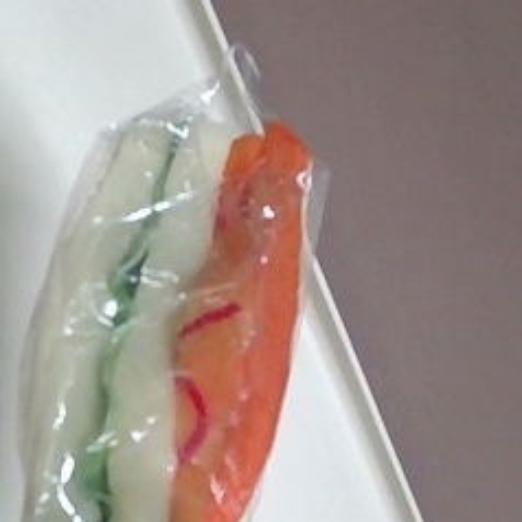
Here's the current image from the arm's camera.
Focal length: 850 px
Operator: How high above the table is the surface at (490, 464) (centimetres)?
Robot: 0.0
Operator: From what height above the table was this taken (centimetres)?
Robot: 32.5
